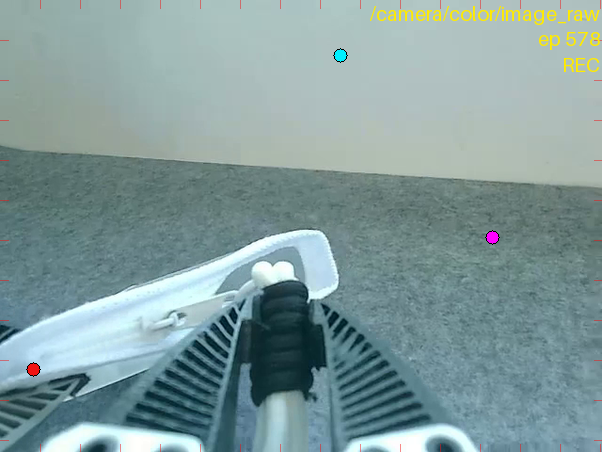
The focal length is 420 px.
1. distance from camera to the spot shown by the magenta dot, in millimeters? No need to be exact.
About 369 millimeters
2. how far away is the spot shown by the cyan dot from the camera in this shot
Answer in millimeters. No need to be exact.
About 404 millimeters
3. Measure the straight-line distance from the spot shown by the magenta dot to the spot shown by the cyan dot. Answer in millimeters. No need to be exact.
About 218 millimeters
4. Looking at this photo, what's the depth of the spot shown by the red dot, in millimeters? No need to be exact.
About 148 millimeters
